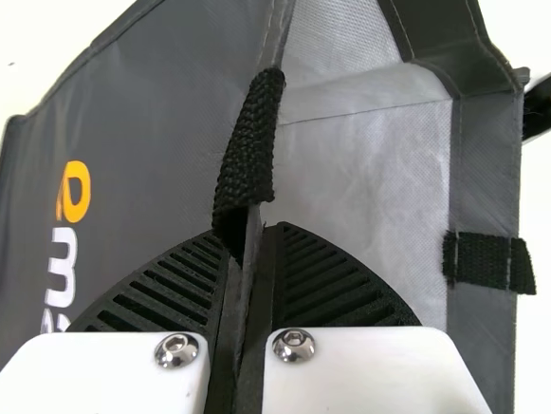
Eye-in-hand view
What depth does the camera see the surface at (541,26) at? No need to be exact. about 37 centimeters
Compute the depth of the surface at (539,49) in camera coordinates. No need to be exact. about 35 centimeters
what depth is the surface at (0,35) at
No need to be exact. about 54 centimeters
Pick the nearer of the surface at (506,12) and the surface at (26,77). the surface at (506,12)
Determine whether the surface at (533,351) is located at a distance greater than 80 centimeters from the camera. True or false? false
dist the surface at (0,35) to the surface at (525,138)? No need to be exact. about 68 centimeters
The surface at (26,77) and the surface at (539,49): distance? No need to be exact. about 63 centimeters
